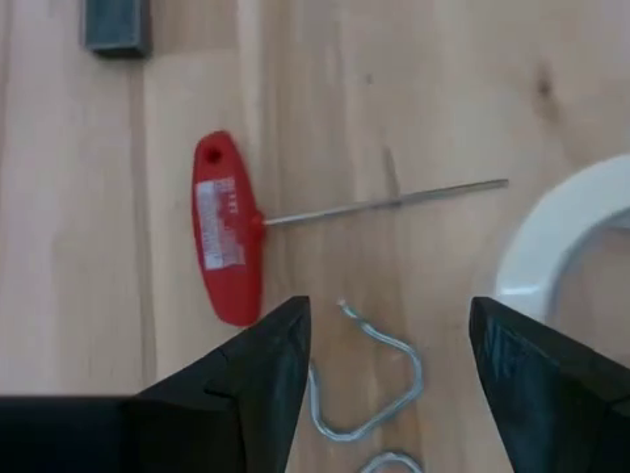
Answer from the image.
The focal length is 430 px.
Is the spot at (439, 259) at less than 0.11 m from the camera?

Nope

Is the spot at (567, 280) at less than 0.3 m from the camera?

Yep

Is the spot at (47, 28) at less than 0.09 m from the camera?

Nope

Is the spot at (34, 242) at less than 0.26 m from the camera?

Yep

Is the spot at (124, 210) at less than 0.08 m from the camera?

Nope

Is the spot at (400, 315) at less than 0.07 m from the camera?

Nope

